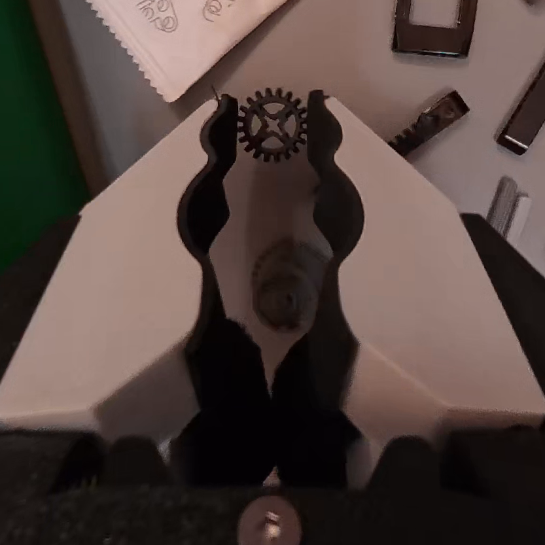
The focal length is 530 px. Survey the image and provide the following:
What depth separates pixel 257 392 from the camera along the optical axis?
194 millimetres

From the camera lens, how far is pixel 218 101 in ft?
0.409

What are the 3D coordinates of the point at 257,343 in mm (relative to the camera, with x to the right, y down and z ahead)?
(-5, 21, 193)

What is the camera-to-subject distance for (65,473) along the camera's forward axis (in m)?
0.064

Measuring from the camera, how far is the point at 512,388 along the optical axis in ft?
0.233

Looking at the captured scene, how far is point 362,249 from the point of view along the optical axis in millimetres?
88

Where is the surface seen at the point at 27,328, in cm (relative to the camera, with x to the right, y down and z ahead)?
(-3.4, 0.6, 7.7)

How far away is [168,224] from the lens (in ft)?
0.304

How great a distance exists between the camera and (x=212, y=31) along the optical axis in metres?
0.159

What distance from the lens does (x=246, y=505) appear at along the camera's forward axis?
2.27 inches

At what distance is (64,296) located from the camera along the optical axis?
0.267ft

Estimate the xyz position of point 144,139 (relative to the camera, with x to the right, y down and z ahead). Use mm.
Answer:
(-46, -49, 181)
